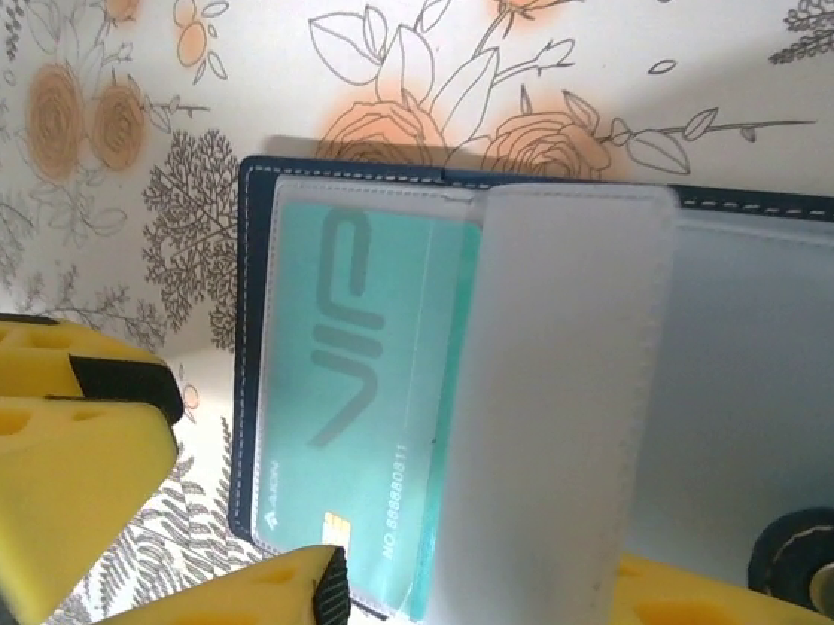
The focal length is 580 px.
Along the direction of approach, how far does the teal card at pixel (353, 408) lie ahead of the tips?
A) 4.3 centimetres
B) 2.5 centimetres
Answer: A
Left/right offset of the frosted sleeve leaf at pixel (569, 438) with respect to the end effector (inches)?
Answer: right by 0.5 inches
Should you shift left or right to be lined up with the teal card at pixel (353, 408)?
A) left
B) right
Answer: A
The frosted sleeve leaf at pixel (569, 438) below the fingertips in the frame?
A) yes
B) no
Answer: B
